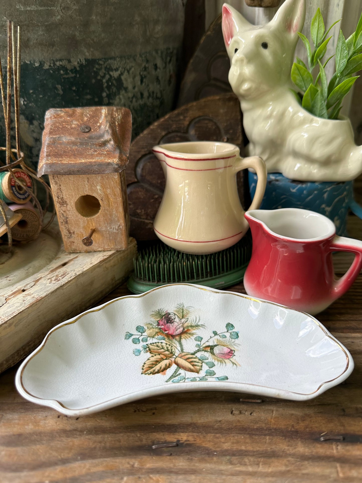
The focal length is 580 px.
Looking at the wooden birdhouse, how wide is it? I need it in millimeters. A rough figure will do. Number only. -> 61
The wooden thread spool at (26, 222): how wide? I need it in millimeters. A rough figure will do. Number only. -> 28
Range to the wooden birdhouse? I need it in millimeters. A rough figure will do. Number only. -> 407
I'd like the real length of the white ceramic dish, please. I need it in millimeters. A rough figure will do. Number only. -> 202
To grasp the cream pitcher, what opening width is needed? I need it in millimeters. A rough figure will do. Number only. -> 83
